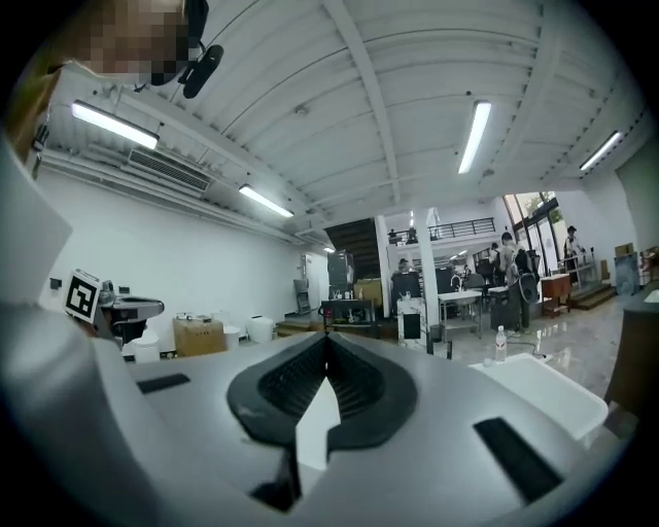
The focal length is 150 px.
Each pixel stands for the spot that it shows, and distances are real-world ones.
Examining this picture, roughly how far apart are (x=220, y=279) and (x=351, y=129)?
3.492 meters

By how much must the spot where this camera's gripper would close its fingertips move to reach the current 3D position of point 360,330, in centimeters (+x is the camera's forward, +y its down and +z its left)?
(305.9, 145.8, -75.9)

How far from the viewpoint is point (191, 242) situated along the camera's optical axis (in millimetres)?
2457

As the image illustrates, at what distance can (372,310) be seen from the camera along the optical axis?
2.744 meters

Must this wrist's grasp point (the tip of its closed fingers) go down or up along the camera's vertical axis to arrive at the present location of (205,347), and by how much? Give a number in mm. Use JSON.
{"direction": "down", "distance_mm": 1165}

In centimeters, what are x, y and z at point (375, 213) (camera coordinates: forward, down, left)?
(336.0, -108.9, -111.5)

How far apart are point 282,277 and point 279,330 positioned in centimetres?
157.1

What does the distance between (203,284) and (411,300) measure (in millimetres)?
3876

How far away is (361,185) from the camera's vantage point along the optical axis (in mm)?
2645

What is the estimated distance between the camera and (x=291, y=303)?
15.436 ft

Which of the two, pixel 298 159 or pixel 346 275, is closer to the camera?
pixel 298 159

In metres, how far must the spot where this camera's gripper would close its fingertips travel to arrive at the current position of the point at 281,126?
2.119

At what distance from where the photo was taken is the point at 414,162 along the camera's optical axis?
1.990 m

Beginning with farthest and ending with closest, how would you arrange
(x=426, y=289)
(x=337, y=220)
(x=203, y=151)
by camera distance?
1. (x=337, y=220)
2. (x=426, y=289)
3. (x=203, y=151)

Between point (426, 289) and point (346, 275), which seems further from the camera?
point (346, 275)

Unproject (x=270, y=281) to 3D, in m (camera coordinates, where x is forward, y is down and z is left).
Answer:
(4.127, 0.555, 1.540)

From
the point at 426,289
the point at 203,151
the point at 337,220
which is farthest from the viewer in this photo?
the point at 337,220

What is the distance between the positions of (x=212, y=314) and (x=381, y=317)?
11.495ft

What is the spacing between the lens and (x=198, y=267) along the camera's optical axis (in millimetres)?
2531

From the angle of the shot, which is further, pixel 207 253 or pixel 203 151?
pixel 207 253

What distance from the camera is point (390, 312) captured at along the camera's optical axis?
10.612 ft

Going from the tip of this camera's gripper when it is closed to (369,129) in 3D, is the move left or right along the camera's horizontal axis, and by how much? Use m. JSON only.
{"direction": "right", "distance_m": 0.519}

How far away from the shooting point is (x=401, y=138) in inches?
62.57

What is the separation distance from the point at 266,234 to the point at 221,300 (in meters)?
2.085

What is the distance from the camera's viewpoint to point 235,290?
10.417ft

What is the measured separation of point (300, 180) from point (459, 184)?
3139 mm

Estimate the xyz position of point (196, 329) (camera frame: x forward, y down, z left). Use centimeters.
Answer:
(167.7, 94.8, 179.5)
